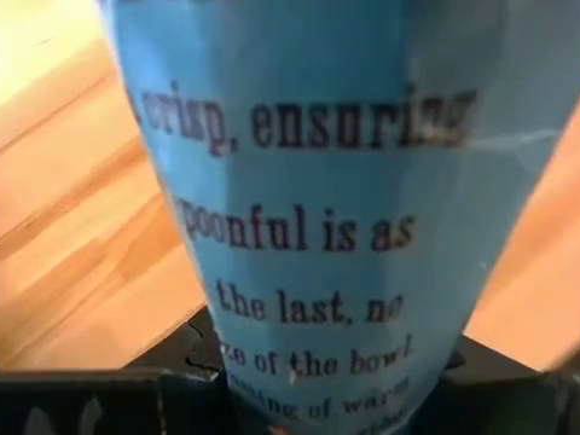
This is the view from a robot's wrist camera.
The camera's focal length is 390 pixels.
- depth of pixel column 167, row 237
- Approx. 28.7 cm.
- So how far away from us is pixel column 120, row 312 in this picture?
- Approx. 28.0 cm.
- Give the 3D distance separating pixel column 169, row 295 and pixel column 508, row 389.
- Approx. 26.7 cm.
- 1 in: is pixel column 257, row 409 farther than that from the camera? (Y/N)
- Y.
